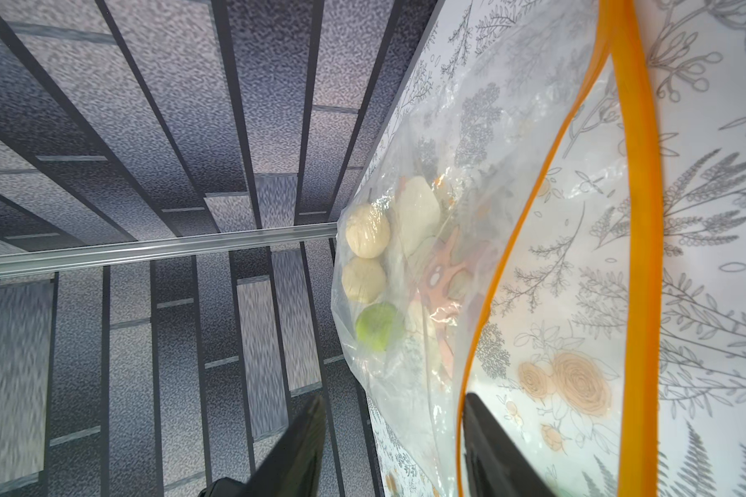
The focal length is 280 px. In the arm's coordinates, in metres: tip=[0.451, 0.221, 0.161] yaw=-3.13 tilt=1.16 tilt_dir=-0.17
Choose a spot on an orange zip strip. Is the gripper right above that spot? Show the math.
Orange zip strip: pixel (616, 28)
Spot straight below the gripper: (642, 317)
Error right in the picture ≈ -0.041 m
Error up in the picture ≈ 0.140 m
Picture right, in the arm's axes = (cos(yaw), sin(yaw)) = (cos(-3.13), sin(-3.13)) = (-1.000, -0.012)
Picture up, in the arm's axes = (-sin(yaw), cos(yaw)) = (0.012, -1.000)
Move = error right × picture right + error up × picture up = -0.041 × (-1.000, -0.012) + 0.140 × (0.012, -1.000) = (0.043, -0.140) m
Target = tip + move = (0.451, 0.221) + (0.043, -0.140) = (0.494, 0.081) m
Length of the move = √(0.043² + (-0.140)²) = 0.146 m
Lined up (within 0.02 m)? 0.146 ≥ 0.02, so no
